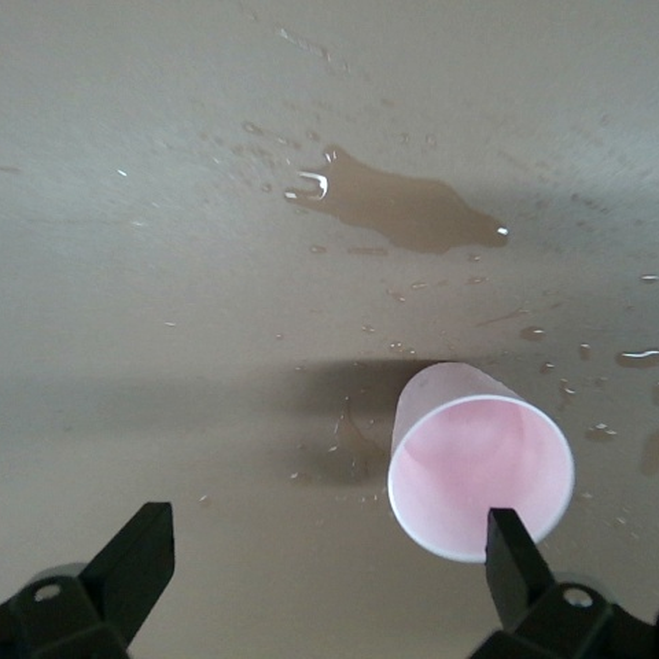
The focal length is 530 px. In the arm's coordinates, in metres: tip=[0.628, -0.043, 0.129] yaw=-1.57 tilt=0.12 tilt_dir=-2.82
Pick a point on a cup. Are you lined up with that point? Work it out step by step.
Cup: pixel (477, 466)
Going straight down, the gripper lands at: (337, 397)
Offset right in the picture ≈ 0.076 m
Offset up in the picture ≈ -0.038 m
Picture right, in the arm's axes = (cos(yaw), sin(yaw)) = (cos(-1.57), sin(-1.57)) = (0.001, -1.000)
Picture up, in the arm's axes = (-sin(yaw), cos(yaw)) = (1.000, 0.001)
Move = offset right × picture right + offset up × picture up = 0.076 × (0.001, -1.000) + (-0.038) × (1.000, 0.001) = (-0.038, -0.076) m
New position = tip + move = (0.628, -0.043) + (-0.038, -0.076) = (0.590, -0.119) m
Distance to move = √((-0.038)² + (-0.076)²) = 0.085 m
Lined up (within 0.02 m)? 0.085 ≥ 0.02, so no
